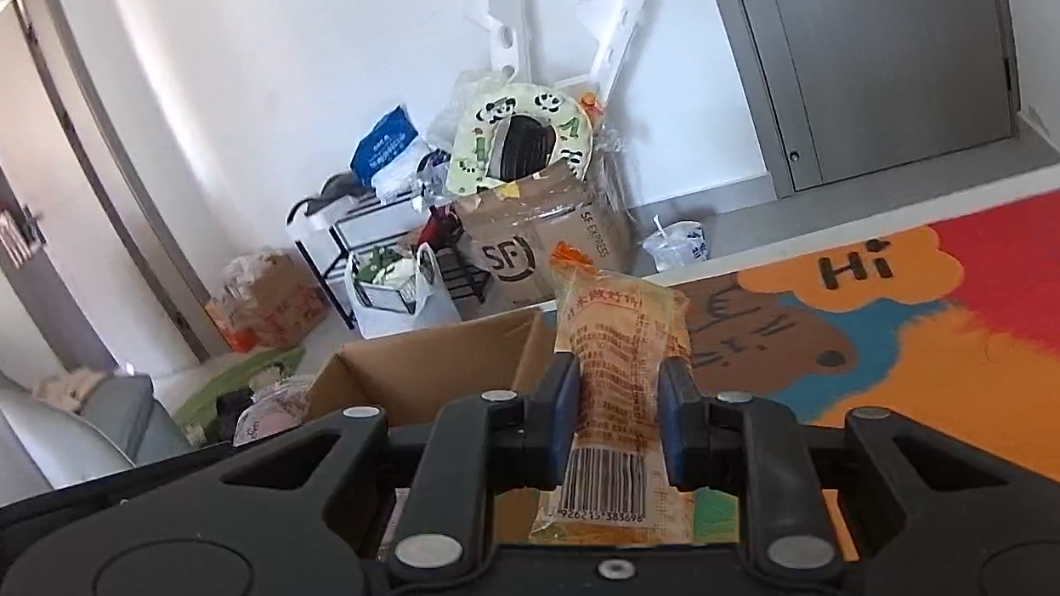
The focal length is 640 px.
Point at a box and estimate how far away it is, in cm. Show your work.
Location: (524, 222)
Edges: (474, 259), (624, 205)
Apparent span = √((624 − 474)² + (259 − 205)²) = 159 px
Actual span ≈ 46.6 cm
Distance from the camera = focal length × actual span ÷ apparent span = 640 × 46.6 ÷ 159 = 187.6 cm
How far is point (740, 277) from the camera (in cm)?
46.2
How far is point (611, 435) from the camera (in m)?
0.121
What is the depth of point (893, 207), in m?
1.709
